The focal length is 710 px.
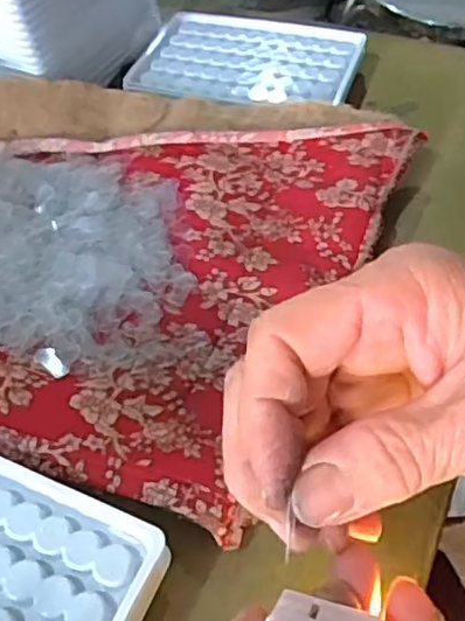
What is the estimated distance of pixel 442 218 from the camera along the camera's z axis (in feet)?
1.207

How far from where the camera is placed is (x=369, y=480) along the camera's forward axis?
0.180 metres

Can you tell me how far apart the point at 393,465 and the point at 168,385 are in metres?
0.132

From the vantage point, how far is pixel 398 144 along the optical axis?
0.364 m

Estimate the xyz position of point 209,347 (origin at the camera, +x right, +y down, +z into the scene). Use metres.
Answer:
(-0.010, 0.016, 0.306)

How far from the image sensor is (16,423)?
0.283 m

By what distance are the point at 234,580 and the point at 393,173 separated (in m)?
0.207

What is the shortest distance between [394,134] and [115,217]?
151 millimetres

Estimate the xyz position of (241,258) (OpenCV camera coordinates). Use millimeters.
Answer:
(4, -25, 332)

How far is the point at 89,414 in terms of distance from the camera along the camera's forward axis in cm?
28.2

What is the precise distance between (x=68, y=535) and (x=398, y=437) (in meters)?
0.118

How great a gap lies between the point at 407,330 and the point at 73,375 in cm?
15.9

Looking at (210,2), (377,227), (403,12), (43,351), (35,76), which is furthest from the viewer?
(210,2)

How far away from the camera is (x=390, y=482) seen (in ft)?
0.586

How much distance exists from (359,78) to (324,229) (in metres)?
0.171

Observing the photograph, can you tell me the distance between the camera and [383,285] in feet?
0.606

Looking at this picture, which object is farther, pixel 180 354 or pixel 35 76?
pixel 35 76

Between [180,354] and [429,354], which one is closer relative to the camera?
[429,354]

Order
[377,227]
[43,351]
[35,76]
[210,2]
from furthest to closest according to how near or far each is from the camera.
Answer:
[210,2], [35,76], [377,227], [43,351]

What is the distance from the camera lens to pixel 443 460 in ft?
0.576

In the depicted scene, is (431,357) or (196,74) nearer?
(431,357)

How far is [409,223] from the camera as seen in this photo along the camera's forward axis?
1.205 feet

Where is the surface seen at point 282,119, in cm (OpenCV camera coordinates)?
(2.7, -10.3, 37.9)
